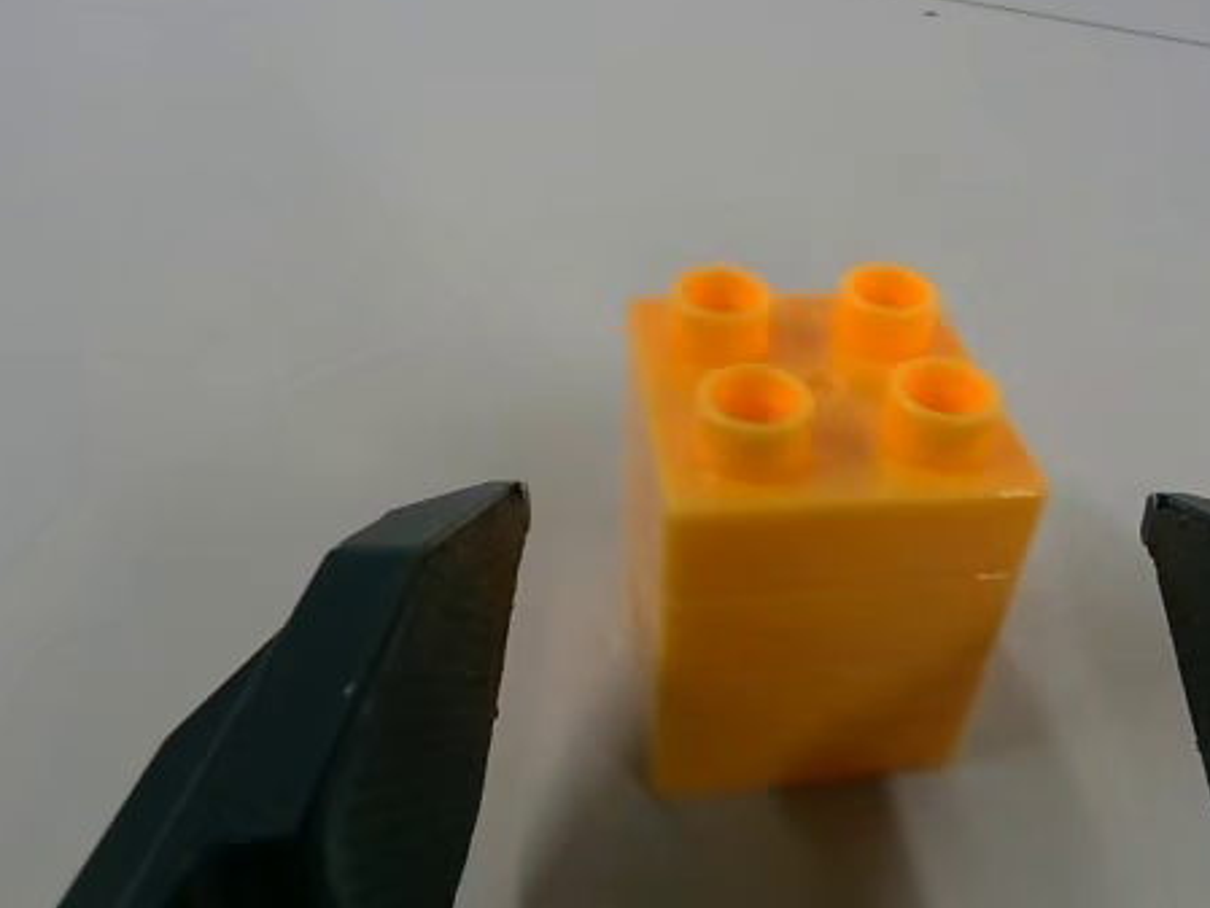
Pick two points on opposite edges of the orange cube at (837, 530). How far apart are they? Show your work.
Real size ≈ 4.7 cm
Edge pixels: (824, 296), (852, 775)
Apparent size = √((852 − 824)² + (775 − 296)²) = 480 px
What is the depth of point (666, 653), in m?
0.091
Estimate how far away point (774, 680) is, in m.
0.094
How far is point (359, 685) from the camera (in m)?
0.064
